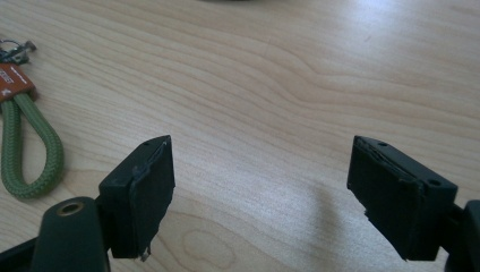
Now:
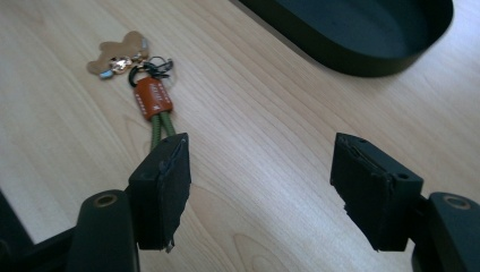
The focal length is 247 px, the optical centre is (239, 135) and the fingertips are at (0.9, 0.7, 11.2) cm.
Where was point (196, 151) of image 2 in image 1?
[76, 129]
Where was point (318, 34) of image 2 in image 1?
out of view
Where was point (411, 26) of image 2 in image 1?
out of view
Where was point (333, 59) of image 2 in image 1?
out of view
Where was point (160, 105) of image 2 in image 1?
[11, 88]
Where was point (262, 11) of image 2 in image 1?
out of view
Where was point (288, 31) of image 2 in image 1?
out of view
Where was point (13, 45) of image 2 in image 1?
out of view
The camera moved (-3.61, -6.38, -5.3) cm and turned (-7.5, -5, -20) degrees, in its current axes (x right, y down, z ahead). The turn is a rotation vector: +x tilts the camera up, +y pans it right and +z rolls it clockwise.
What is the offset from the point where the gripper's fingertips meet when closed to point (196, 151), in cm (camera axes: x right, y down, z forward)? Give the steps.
In image 1: (76, 129)
Lens distortion: small
Corrected for the turn = (76, 129) rotated by (7.5, 5, 20) degrees = (118, 47)
Shift in y = 47 - 151 = -104 px
Pixels from centre = 47 - 135 = -88 px
Depth = (focal length · move down - pixels from centre · move ahead) / shift = (247 · (-6.38) - (-88) · (-5.3)) / (-104) = (-1575.86 - 466.4) / (-104) = -2042.26 / (-104) = 19.6 cm
Right of the camera = (x - centre x) · depth / focal length = (196 - 239) · 19.6 / 247 = -3.4 cm
Down from the camera = (y - centre y) · depth / focal length = (151 - 135) · 19.6 / 247 = 1.3 cm
From the fingertips = (right, down, depth) - fingertips = (-3.4, 1.3, 19.6) - (0.9, 0.7, 11.2) = (-4.3, 0.6, 8.4) cm
Between the fingers? no
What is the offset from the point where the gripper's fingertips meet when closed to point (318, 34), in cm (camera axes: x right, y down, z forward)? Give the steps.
In image 1: out of view, so can't triangulate
Depth by eye ≈ 21.4 cm
Right of the camera = (x - centre x) · depth / focal length = (318 - 239) · 21.4 / 247 = 6.8 cm
Down from the camera = (y - centre y) · depth / focal length = (34 - 135) · 21.4 / 247 = -8.8 cm
From the fingertips = (right, down, depth) - fingertips = (6.8, -8.8, 21.4) - (0.9, 0.7, 11.2) = (5.9, -9.5, 10.2) cm
Between the fingers? no
